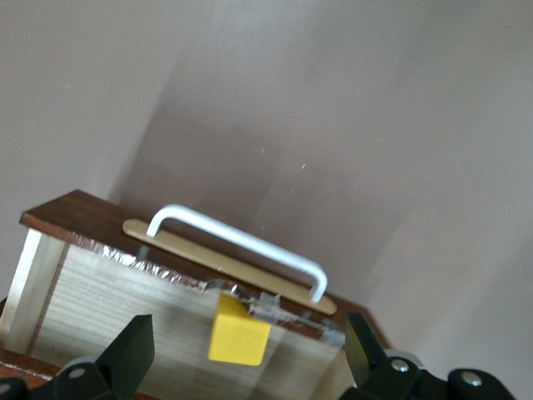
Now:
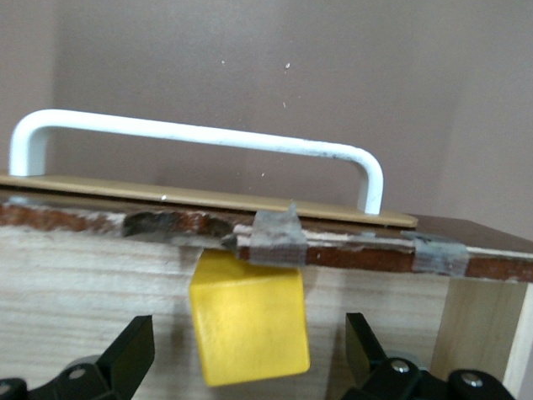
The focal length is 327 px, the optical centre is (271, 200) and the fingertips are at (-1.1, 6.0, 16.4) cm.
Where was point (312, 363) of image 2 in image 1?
[261, 361]
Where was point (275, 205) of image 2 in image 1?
[270, 286]
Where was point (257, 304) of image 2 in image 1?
[246, 331]
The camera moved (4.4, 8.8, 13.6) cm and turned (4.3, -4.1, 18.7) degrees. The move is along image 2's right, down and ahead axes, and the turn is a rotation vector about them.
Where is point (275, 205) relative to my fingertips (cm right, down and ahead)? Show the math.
In image 1: (270, 286)
Lens distortion: small
Corrected for the turn = (270, 286) rotated by (-4.3, 4.1, -18.7) degrees = (326, 305)
Disparity in y = 305 - 205 = 100 px
Pixels from centre = 305 - 200 = 105 px
Depth = (focal length × move down - pixels from centre × move ahead) / disparity = (327 × 8.8 - 105 × 13.6) / 100 = (2877.6 - 1428) / 100 = 1449.6 / 100 = 14.5 cm
Right of the camera = (x - centre x) × depth / focal length = (275 - 271) × 14.5 / 327 = 0.2 cm
Down from the camera = (y - centre y) × depth / focal length = (205 - 200) × 14.5 / 327 = 0.2 cm
From the fingertips = (right, down, depth) - fingertips = (0.2, 0.2, 14.5) - (-1.1, 6.0, 16.4) = (1.3, -5.8, -1.9) cm
Would closing now pinch that exact spot? no
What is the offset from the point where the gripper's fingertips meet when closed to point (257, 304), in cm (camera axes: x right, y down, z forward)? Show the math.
In image 1: (246, 331)
Lens distortion: small
Corrected for the turn = (246, 331) rotated by (-4.3, 4.1, -18.7) degrees = (317, 358)
Disparity in x = 317 - 257 = 60 px
Pixels from centre = 317 - 271 = 46 px
Depth = (focal length × move right - pixels from centre × move ahead) / disparity = (327 × 4.4 - 46 × 13.6) / 60 = (1438.8 - 625.6) / 60 = 813.2 / 60 = 13.6 cm
Right of the camera = (x - centre x) × depth / focal length = (257 - 271) × 13.6 / 327 = -0.6 cm
Down from the camera = (y - centre y) × depth / focal length = (304 - 200) × 13.6 / 327 = 4.3 cm
From the fingertips = (right, down, depth) - fingertips = (-0.6, 4.3, 13.6) - (-1.1, 6.0, 16.4) = (0.5, -1.7, -2.8) cm
Would closing now pinch that exact spot? no
